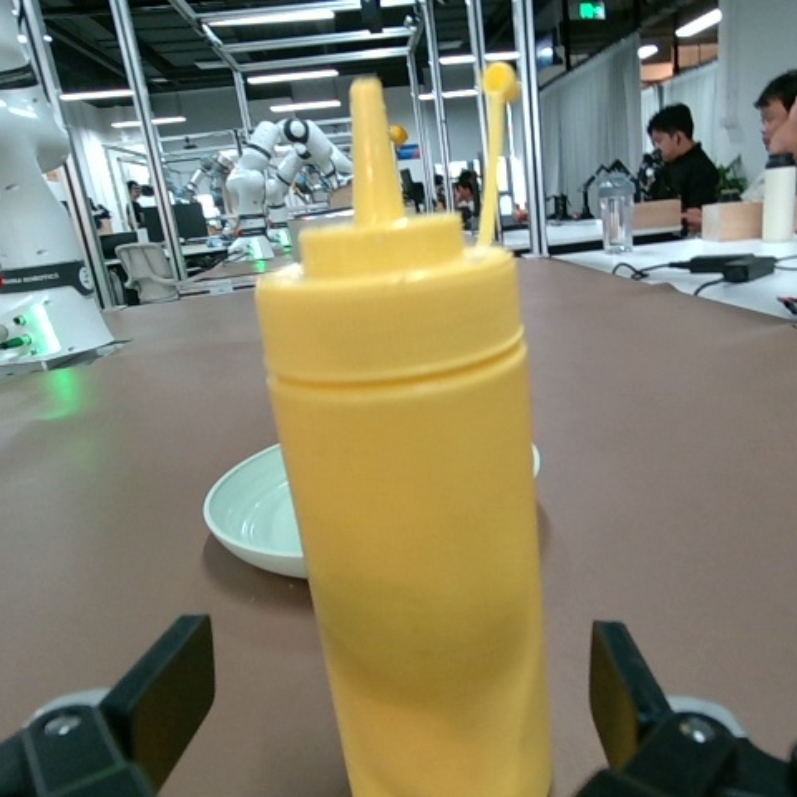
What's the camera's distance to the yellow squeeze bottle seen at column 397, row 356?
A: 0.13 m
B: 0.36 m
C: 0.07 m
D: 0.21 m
A
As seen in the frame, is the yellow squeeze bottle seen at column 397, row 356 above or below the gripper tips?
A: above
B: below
A
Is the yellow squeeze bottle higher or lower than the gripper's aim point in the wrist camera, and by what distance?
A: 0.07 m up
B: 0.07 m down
A
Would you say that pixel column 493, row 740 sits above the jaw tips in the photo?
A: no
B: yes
A
